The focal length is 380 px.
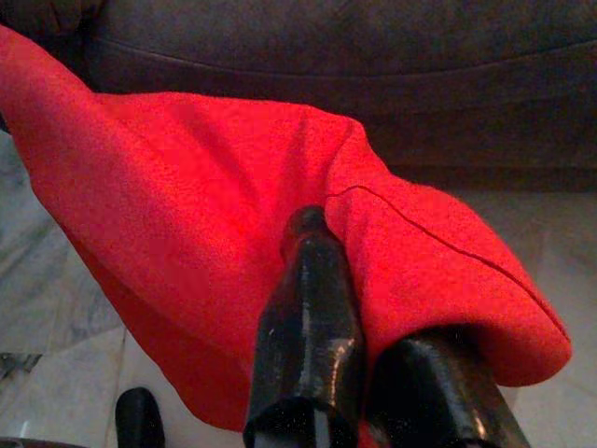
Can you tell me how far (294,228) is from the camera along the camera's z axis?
0.08m

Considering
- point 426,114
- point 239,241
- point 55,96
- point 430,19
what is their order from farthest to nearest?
point 426,114, point 430,19, point 55,96, point 239,241

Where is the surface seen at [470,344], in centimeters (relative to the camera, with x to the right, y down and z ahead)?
(2.5, 1.9, 5.5)

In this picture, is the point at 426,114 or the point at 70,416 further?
the point at 70,416

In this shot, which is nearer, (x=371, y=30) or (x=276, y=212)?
(x=276, y=212)

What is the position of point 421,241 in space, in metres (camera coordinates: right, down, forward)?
(0.021, 0.004, 0.064)

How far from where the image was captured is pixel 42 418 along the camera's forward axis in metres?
0.63

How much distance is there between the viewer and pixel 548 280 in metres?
0.63

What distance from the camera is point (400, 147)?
0.42m

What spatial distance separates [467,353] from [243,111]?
0.12m

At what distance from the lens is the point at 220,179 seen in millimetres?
126

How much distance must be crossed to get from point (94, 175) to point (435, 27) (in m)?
0.29

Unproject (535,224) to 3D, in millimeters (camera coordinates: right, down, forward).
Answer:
(417, 15, 661)

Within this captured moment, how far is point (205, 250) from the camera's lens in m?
0.10

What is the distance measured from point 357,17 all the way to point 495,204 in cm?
50.3

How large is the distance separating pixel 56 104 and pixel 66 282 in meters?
0.68

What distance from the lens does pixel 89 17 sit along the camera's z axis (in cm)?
32.5

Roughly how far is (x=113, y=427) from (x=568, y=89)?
2.538 ft

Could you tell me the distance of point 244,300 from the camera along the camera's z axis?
9.6cm

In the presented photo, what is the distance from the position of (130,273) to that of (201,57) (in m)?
0.27

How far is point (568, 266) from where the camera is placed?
632 mm

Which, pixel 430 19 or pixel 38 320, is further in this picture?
pixel 38 320

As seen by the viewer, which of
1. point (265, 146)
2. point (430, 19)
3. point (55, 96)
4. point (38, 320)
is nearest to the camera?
point (265, 146)
